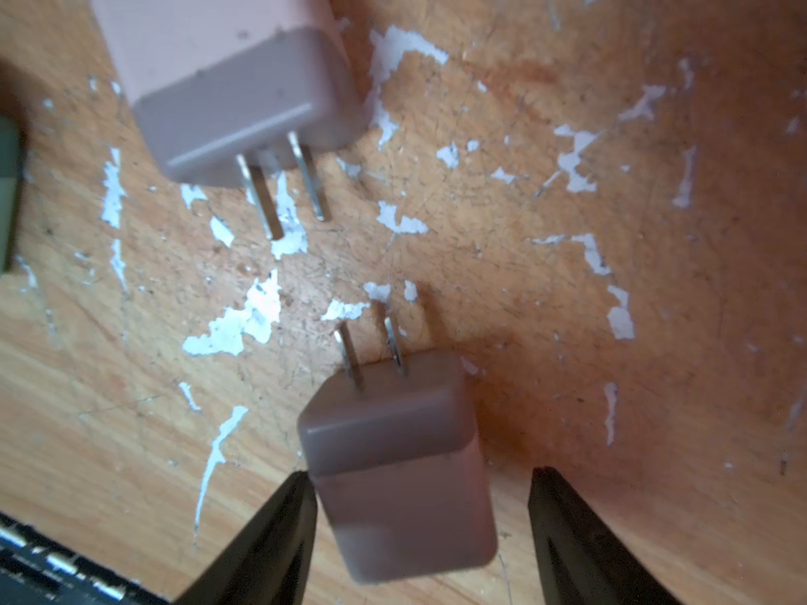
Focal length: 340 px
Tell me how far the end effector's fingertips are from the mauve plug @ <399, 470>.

roughly 0.9 inches

